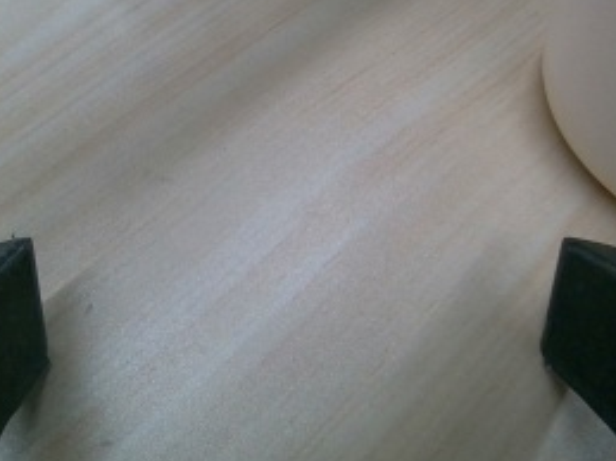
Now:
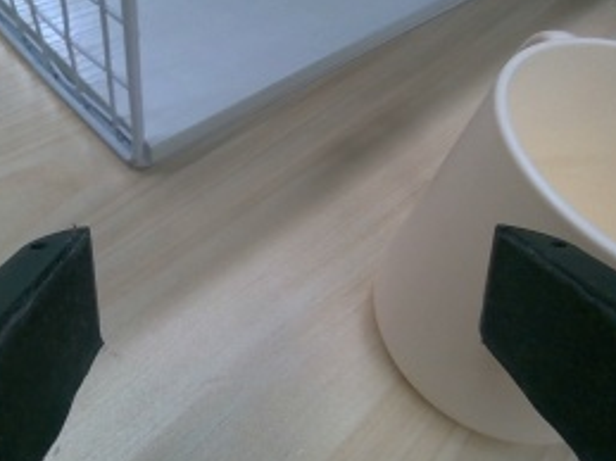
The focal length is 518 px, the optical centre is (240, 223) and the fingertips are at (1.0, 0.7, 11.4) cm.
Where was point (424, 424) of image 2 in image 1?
out of view
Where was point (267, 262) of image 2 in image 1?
[371, 50]
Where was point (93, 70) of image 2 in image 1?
out of view
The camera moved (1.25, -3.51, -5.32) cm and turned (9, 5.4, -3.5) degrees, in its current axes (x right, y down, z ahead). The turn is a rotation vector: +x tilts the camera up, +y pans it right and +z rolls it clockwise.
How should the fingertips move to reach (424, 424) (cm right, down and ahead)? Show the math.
In image 1: out of view, so can't triangulate
Depth ≈ 16.1 cm
Right of the camera = (x - centre x) · depth / focal length = (424 - 240) · 16.1 / 518 = 5.7 cm
Down from the camera = (y - centre y) · depth / focal length = (424 - 223) · 16.1 / 518 = 6.2 cm
Offset = (right, down, depth) - fingertips = (5.7, 6.2, 16.1) - (1.0, 0.7, 11.4) = (4.7, 5.5, 4.7) cm
Between the fingers? no
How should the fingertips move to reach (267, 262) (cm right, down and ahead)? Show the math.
In image 1: (371, 50)
Lens distortion: small
Corrected for the turn = (371, 50) rotated by (-9, -5.4, 3.5) degrees = (323, 145)
Disparity in y = 145 - 262 = -117 px
Pixels from centre = 145 - 223 = -78 px
Depth = (focal length · move down - pixels from centre · move ahead) / disparity = (518 · (-3.51) - (-78) · (-5.32)) / (-117) = (-1818.18 - 414.96) / (-117) = -2233.14 / (-117) = 19.1 cm
Right of the camera = (x - centre x) · depth / focal length = (267 - 240) · 19.1 / 518 = 1.0 cm
Down from the camera = (y - centre y) · depth / focal length = (262 - 223) · 19.1 / 518 = 1.4 cm
Offset = (right, down, depth) - fingertips = (1.0, 1.4, 19.1) - (1.0, 0.7, 11.4) = (0.0, 0.7, 7.7) cm
Between the fingers? no
